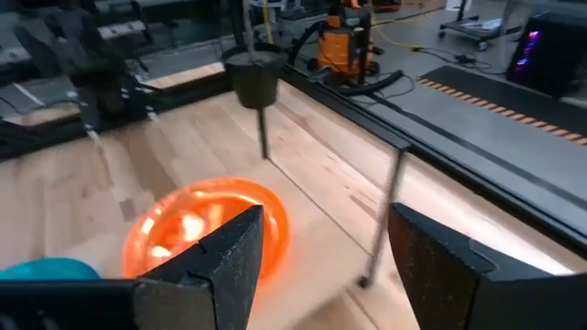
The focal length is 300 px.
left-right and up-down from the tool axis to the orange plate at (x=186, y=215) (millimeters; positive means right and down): -134, 109
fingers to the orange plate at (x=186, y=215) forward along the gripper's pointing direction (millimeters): 189
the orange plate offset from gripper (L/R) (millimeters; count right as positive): -134
